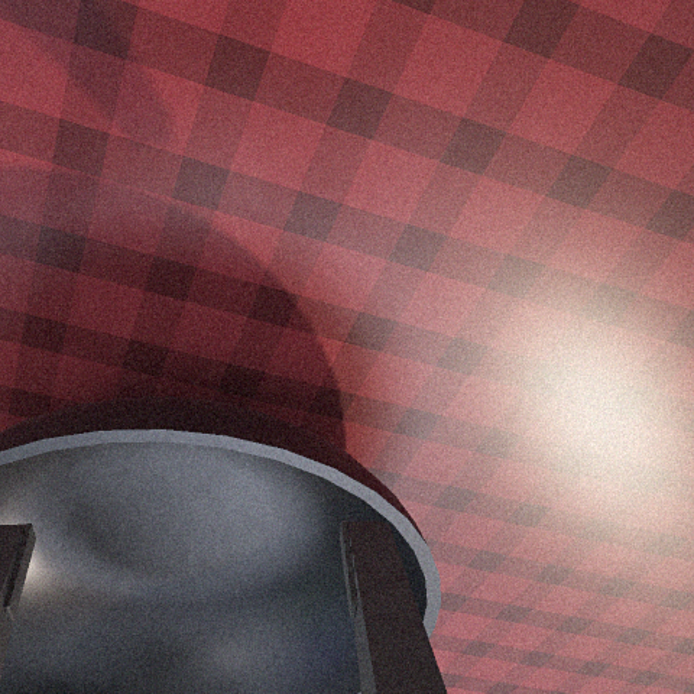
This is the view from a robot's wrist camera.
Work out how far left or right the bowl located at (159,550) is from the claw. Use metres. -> left by 0.013m
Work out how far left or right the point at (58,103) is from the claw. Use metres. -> left by 0.021m
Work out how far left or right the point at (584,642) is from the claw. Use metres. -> right by 0.116m
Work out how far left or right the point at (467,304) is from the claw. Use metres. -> right by 0.055m
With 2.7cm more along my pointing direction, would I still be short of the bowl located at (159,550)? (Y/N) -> Y
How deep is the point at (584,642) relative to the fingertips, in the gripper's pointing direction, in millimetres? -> 49mm
